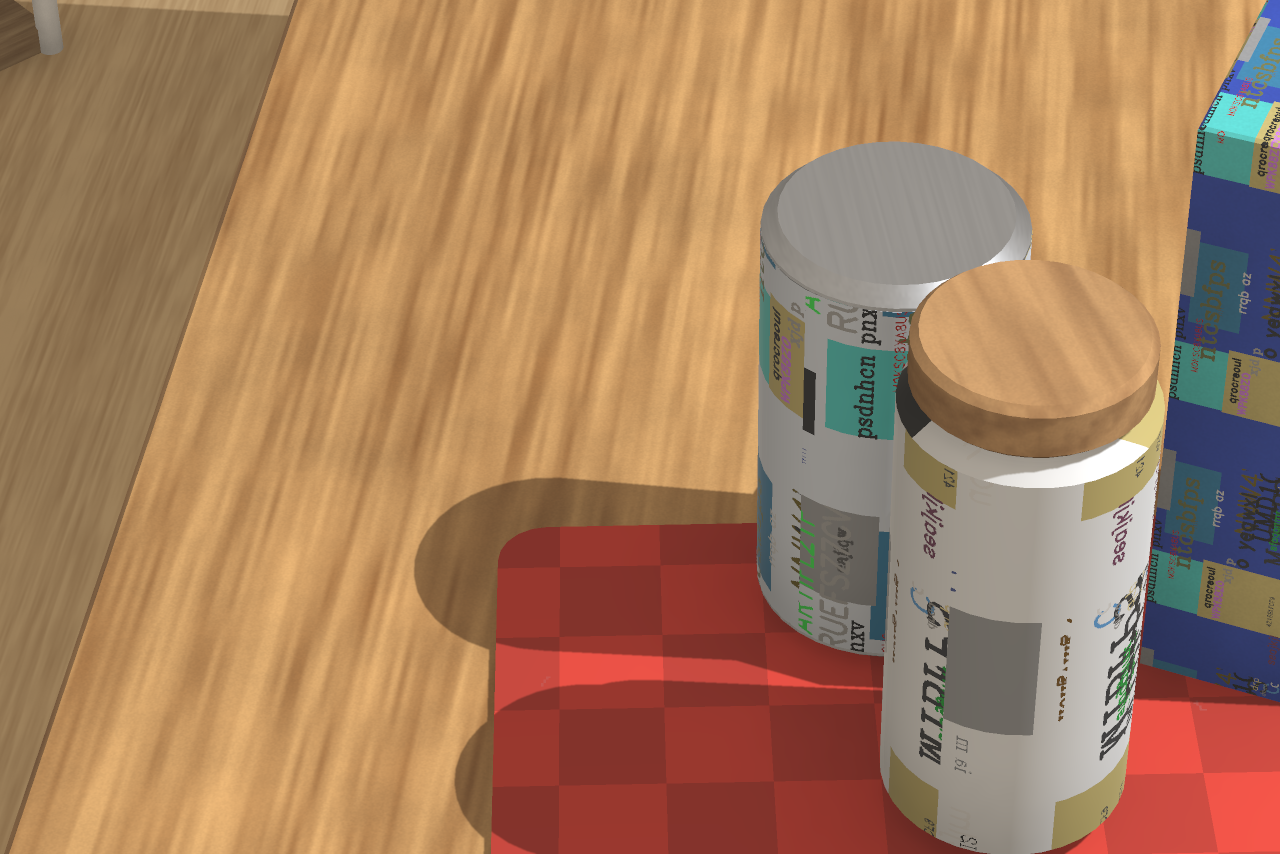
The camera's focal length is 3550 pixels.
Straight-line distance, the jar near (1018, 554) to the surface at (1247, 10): 406 mm.
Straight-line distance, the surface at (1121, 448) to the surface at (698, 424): 227 mm.
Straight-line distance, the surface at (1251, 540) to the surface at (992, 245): 100 mm.
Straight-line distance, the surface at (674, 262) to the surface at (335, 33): 164 mm.
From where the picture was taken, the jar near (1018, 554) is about 793 mm away.
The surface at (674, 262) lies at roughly 1051 mm from the camera.
